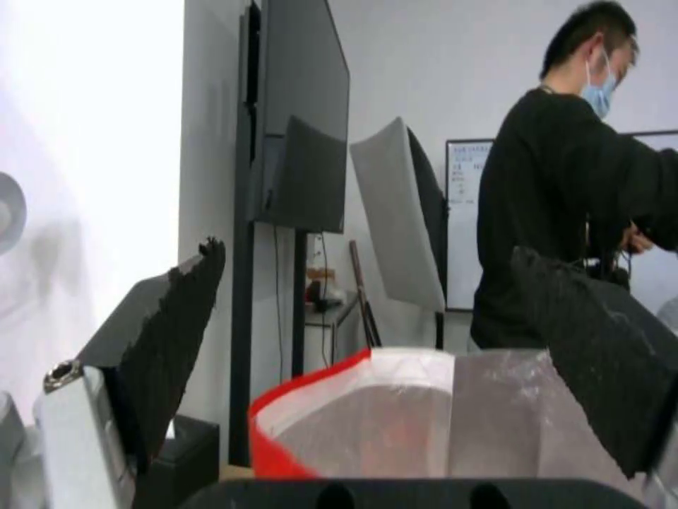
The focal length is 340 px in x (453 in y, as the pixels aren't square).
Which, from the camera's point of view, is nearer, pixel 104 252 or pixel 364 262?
pixel 104 252

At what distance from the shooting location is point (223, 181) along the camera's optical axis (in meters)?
0.92

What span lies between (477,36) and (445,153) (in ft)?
2.61

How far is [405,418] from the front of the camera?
14.54 inches

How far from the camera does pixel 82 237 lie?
2.683ft

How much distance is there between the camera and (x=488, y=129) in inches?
105.56

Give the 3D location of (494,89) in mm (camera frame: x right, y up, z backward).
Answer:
(1222, 975, -2676)

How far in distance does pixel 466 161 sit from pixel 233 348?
2166 millimetres

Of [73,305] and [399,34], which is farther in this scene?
[399,34]

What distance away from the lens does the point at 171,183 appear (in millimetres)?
769

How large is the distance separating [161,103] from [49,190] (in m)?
0.34

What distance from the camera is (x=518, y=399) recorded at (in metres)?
0.35

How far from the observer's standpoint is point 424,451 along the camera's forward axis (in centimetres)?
37.3

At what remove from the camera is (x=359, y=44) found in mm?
2913

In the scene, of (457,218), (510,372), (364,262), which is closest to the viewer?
(510,372)

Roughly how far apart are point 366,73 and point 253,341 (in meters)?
2.33

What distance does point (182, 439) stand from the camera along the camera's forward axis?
62.9 cm

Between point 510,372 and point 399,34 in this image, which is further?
point 399,34

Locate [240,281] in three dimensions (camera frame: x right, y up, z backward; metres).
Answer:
(-0.249, -0.049, -0.864)

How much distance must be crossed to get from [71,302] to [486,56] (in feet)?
9.49

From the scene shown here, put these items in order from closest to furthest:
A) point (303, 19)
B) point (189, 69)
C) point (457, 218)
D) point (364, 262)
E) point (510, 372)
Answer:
point (510, 372) < point (189, 69) < point (303, 19) < point (457, 218) < point (364, 262)

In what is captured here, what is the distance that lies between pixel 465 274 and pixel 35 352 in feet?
8.03

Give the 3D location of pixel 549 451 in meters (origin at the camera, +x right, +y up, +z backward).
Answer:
(0.214, -0.150, -0.346)
